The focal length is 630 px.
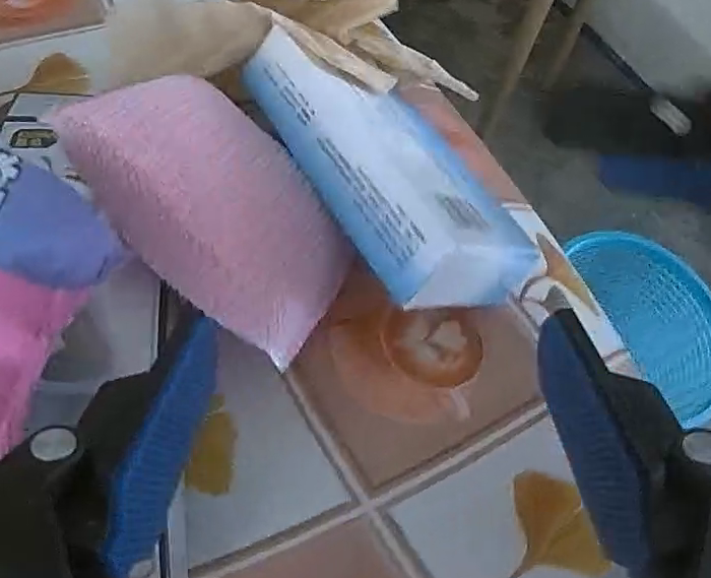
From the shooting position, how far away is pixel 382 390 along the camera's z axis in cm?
23.6

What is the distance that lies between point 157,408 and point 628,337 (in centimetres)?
79.1

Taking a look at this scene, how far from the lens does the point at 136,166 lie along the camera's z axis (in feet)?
0.607

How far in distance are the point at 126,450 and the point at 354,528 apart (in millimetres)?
138

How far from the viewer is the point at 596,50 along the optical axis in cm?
135.4

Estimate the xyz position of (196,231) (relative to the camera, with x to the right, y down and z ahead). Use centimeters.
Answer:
(-4.8, -1.7, 18.5)

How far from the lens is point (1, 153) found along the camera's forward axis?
15.7 cm

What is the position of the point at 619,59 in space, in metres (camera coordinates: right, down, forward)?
(0.640, -0.533, 1.338)

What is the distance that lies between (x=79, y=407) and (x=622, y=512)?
0.153m

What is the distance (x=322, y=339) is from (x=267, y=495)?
66 millimetres

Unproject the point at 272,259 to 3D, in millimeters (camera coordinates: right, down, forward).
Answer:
(-26, -9, 200)

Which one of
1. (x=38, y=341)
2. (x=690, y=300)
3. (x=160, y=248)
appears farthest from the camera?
(x=690, y=300)

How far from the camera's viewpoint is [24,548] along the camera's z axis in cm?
6.2

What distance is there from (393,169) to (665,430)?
0.509 ft

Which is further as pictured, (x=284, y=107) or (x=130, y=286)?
(x=284, y=107)

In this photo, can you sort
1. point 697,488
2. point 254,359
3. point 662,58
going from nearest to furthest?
point 697,488
point 254,359
point 662,58

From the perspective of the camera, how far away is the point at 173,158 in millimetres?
195

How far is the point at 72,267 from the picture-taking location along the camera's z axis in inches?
5.61

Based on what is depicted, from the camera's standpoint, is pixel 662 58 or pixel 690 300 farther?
pixel 662 58

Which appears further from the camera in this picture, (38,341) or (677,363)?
(677,363)

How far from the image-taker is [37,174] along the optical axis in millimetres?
156

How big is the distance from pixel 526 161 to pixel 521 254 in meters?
0.903

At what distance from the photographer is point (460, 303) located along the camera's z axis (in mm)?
232
